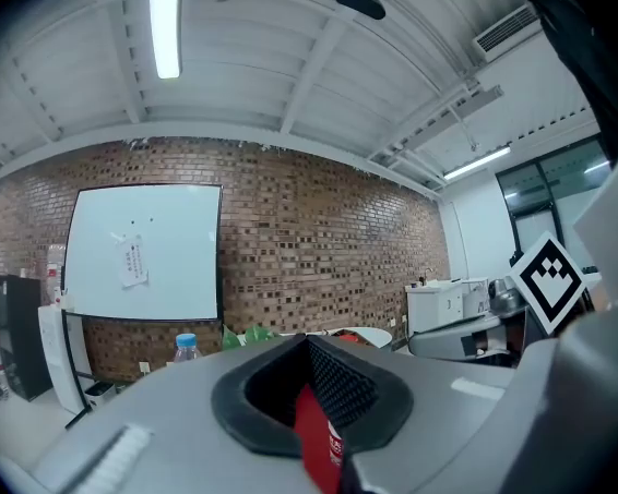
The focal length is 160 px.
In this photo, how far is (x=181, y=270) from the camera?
2.777 ft

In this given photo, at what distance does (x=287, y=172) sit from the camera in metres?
1.689

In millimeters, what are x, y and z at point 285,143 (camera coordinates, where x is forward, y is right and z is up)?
(1767, -270, 1227)

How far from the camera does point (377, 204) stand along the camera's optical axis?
221.0 centimetres

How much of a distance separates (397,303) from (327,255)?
1.273 metres

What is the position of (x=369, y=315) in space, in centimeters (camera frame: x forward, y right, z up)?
(176.1, 70.9, -79.5)

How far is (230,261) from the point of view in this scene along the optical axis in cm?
127.0

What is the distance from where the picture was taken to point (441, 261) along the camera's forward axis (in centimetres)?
285.7

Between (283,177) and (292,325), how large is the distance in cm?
147.2

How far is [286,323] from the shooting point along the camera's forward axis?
1359 mm

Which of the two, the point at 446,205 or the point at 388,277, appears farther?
the point at 446,205

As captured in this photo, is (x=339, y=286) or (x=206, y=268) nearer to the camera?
(x=206, y=268)

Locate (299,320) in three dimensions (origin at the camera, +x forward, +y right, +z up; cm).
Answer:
(141.3, -8.3, -66.7)

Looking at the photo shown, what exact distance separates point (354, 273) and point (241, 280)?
3.839 ft

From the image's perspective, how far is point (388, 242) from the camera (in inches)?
84.40

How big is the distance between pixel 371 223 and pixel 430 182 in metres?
2.725

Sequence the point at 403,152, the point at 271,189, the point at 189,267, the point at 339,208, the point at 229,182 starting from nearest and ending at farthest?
the point at 189,267, the point at 229,182, the point at 271,189, the point at 339,208, the point at 403,152

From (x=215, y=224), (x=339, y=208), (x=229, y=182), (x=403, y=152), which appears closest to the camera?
(x=215, y=224)

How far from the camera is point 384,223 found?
86.44 inches

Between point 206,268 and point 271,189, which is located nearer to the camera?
point 206,268

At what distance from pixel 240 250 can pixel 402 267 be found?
6.964ft

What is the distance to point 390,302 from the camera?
76.68 inches

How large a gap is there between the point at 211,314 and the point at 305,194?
1406 millimetres
